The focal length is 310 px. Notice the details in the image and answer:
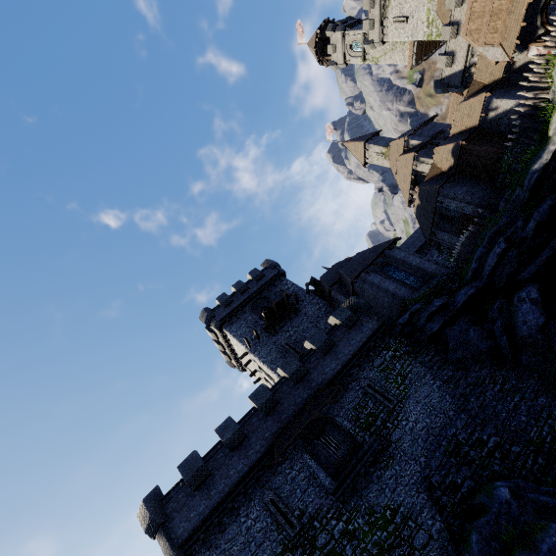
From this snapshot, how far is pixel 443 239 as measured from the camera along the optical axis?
33.3m

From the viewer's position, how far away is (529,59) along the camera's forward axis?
2497cm

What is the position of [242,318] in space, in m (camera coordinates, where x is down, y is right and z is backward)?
(4.58, -3.96, -35.36)

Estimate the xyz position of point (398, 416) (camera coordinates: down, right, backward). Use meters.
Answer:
(8.87, 7.74, -19.74)

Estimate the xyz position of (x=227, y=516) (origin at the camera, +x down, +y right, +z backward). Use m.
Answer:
(13.84, -2.95, -17.82)

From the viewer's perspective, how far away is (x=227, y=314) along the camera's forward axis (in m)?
35.6

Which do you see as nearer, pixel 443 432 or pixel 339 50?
pixel 443 432

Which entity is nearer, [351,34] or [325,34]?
[351,34]

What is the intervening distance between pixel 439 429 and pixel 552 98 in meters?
22.3

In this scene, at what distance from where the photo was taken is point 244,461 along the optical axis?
63.4 feet

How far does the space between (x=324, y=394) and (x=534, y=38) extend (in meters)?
30.3

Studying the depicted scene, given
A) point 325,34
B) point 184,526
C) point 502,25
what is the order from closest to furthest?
point 184,526, point 502,25, point 325,34

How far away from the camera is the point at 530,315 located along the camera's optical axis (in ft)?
61.8

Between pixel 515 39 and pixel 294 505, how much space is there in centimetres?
3626

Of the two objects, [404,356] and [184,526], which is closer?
[184,526]

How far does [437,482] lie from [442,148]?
29591 millimetres

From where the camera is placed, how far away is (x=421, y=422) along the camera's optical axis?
63.1 ft

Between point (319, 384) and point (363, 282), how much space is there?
10.5m

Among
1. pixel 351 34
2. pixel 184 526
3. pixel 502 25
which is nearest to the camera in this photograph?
pixel 184 526

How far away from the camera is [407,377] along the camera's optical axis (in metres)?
21.4

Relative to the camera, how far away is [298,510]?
17.3 metres

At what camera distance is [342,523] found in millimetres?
16542

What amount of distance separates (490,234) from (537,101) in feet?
31.1
